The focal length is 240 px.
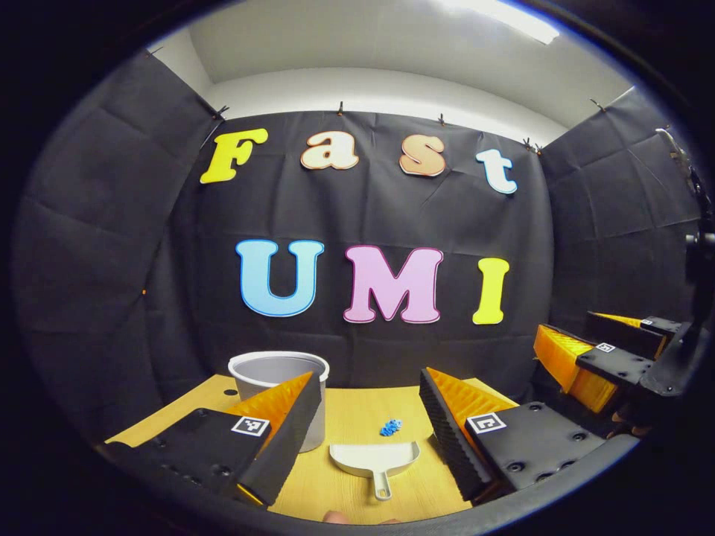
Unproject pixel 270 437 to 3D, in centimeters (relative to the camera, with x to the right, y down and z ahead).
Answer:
(-3.3, 7.0, 6.2)

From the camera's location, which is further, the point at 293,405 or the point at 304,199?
the point at 304,199

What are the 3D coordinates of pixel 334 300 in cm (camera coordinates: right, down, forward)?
(-6.1, 9.6, 61.2)

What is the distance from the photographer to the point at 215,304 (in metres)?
0.59

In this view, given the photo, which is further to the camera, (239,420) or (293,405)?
(293,405)

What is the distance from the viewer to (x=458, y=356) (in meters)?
0.61

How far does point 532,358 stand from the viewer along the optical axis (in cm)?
62.2

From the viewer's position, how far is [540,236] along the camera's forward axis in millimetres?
637

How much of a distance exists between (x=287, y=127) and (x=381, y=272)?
24.37 inches

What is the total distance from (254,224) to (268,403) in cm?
60.9

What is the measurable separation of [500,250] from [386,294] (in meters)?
0.40

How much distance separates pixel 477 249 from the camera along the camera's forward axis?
0.64 m

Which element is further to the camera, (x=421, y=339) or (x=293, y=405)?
(x=421, y=339)

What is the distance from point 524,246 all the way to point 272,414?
835mm

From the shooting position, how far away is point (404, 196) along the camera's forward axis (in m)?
0.63

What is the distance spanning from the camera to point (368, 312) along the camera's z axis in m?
0.61

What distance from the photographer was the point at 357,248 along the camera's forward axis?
2.050ft
